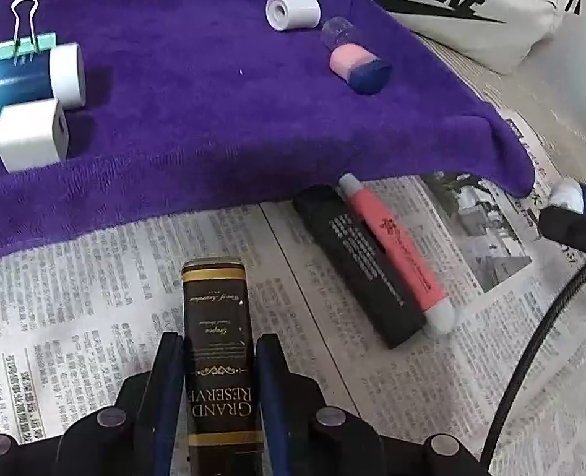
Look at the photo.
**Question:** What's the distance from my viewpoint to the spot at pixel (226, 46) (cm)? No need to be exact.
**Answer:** 23

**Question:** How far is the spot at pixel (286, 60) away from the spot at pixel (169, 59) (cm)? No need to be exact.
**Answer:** 8

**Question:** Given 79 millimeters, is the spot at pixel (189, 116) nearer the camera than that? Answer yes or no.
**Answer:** no

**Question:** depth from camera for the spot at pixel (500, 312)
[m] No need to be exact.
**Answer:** 0.18

